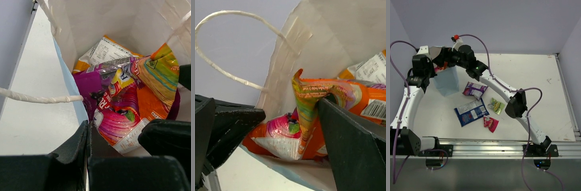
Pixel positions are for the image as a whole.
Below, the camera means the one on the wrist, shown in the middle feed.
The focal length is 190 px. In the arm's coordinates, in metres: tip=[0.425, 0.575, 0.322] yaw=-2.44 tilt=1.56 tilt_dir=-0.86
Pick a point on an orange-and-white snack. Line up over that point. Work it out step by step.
Orange-and-white snack: at (311, 106)
Where the gripper would land: (299, 126)
Gap right in the image ≈ 0.027 m
Gap up in the image ≈ -0.001 m
Image right, in the arm's axes = (cos(yaw), sin(yaw)) = (cos(-2.44), sin(-2.44)) = (-0.764, -0.645)
Image up, in the arm's axes = (-sin(yaw), cos(yaw)) = (0.645, -0.764)
Move = gap right × image right + gap up × image up = 0.027 × (-0.764, -0.645) + (-0.001) × (0.645, -0.764) = (-0.021, -0.017) m
Target = tip + move = (0.425, 0.575) + (-0.021, -0.017) = (0.404, 0.558) m
Distance to move = √((-0.021)² + (-0.017)²) = 0.027 m
Lined up to begin with (within 0.02 m)? 0.027 ≥ 0.02, so no
